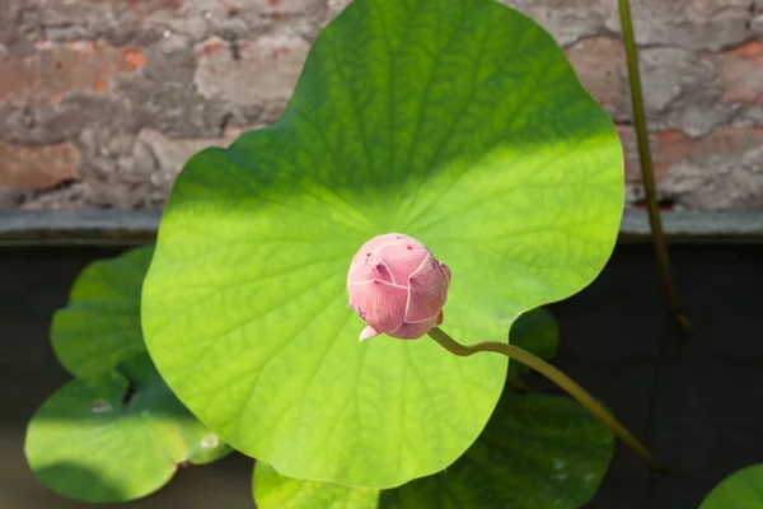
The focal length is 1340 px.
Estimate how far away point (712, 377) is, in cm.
123.4
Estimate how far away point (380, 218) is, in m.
1.02
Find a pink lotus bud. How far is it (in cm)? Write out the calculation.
Pixel: (397, 286)
Opposite edges: (374, 237), (420, 336)
Span in the image = sqrt((420 - 374)**2 + (336 - 237)**2) = 109 px
True span ~ 6.2 cm
Distance = focal length * true span / span in the image = 1340 * 6.2 / 109 = 76.2 cm
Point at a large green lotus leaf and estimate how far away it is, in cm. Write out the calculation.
Pixel: (115, 435)
Opposite edges: (26, 446), (214, 433)
Span in the image = sqrt((214 - 26)**2 + (446 - 433)**2) = 188 px
True span ~ 16.8 cm
Distance = focal length * true span / span in the image = 1340 * 16.8 / 188 = 119.7 cm
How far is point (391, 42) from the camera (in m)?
1.06
